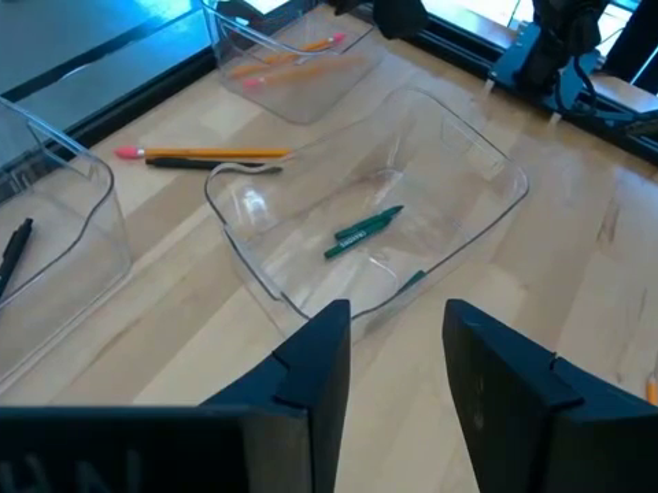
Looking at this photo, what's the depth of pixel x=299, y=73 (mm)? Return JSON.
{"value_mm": 618}
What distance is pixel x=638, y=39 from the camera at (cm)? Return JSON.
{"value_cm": 81.9}
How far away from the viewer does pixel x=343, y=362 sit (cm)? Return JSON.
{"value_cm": 8.9}
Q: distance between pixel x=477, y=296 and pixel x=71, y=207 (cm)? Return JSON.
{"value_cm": 42.0}
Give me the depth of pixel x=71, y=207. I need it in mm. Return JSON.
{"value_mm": 461}
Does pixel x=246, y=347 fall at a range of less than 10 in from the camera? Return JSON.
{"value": false}
